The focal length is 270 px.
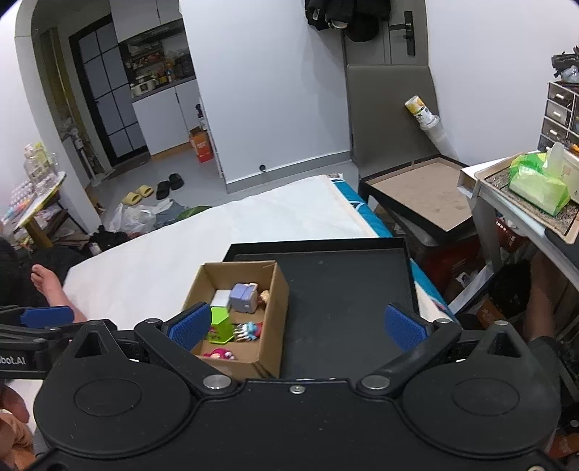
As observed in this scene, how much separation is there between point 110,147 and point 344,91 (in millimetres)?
2886

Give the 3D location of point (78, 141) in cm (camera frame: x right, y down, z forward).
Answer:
(-252.2, -113.2, 218.6)

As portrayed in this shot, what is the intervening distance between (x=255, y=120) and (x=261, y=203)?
0.99m

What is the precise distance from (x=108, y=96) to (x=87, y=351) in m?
3.57

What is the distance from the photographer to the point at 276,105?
1.53m

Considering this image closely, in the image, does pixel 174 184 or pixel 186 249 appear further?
pixel 174 184

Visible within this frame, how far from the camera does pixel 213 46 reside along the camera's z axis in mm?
1186

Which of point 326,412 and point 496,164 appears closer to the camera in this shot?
point 326,412

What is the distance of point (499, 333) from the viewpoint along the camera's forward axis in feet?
0.23

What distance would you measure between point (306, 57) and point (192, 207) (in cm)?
122.4

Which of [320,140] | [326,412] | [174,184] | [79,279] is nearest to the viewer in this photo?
[326,412]

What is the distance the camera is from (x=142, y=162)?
8.607 ft

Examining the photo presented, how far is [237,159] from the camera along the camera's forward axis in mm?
1687

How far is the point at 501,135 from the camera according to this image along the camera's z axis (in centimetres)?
64.4

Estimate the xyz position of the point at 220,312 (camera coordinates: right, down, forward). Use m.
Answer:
(-0.137, 0.130, 0.460)

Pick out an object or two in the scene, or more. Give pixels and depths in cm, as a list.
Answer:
- tray [347, 297]: 51.1 cm
- box [250, 315]: 50.0 cm

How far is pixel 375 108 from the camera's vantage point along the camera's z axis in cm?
83.7

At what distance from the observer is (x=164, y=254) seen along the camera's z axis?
0.70 metres
